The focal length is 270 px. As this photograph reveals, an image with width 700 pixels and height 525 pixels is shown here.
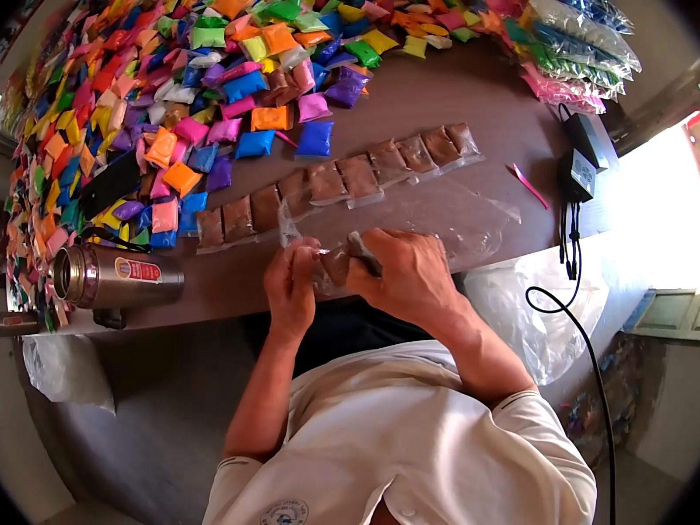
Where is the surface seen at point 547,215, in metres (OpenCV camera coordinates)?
(0.347, -0.081, 0.372)

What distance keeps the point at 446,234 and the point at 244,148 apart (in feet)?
1.103

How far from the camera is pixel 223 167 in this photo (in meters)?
0.374

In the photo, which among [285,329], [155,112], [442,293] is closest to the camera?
[442,293]

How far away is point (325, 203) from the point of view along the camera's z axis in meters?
0.365

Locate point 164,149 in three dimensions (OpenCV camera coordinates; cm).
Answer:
(-31.2, -19.0, 34.2)

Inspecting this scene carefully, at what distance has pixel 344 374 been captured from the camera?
39.2 cm

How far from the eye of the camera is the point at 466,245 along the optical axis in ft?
1.198

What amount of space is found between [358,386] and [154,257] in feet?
1.240

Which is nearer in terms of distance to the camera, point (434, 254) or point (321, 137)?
point (434, 254)

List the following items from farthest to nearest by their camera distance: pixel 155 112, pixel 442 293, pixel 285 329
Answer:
pixel 155 112 → pixel 285 329 → pixel 442 293

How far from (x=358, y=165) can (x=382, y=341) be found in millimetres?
280

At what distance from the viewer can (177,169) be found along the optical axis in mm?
355

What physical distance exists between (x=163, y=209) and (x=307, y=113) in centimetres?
28.0

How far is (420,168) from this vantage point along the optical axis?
1.219ft

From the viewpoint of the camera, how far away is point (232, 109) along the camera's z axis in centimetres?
36.6

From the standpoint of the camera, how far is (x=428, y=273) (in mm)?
244

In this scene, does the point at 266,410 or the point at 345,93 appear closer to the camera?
the point at 266,410

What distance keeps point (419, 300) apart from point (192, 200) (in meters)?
0.373

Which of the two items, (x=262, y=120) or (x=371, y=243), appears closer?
(x=371, y=243)

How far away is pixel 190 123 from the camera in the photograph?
1.150ft

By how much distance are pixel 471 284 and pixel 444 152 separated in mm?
317

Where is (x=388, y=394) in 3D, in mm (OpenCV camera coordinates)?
(51, 172, 318)
